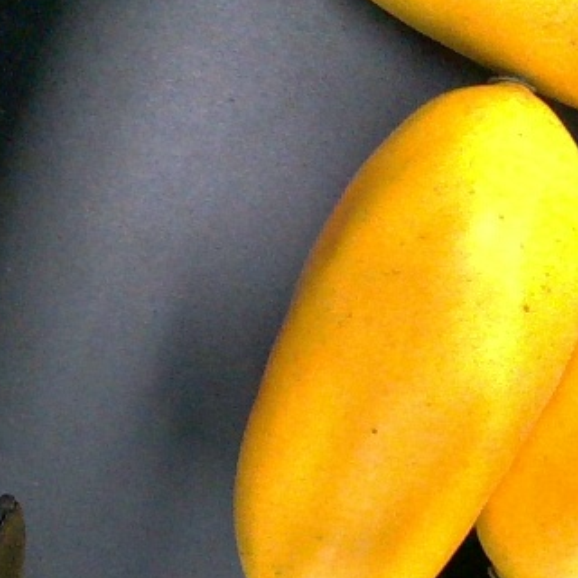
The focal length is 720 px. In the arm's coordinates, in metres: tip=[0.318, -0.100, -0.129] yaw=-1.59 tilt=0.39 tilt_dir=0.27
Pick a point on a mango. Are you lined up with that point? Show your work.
Mango: pixel (421, 360)
Going straight down, the gripper lands at: (323, 468)
Offset right in the image ≈ 0.016 m
Offset up in the image ≈ 0.021 m
Image right, in the arm's axes = (cos(yaw), sin(yaw)) = (cos(-1.59), sin(-1.59)) = (-0.019, -1.000)
Image up, in the arm's axes = (-sin(yaw), cos(yaw)) = (1.000, -0.019)
Move = offset right · image right + offset up · image up = 0.016 · (-0.019, -1.000) + 0.021 · (1.000, -0.019) = (0.021, -0.016) m
New position = tip + move = (0.318, -0.100) + (0.021, -0.016) = (0.339, -0.116) m
Distance to move = √(0.021² + (-0.016)²) = 0.026 m
Lined up (within 0.02 m)? 0.026 ≥ 0.02, so no
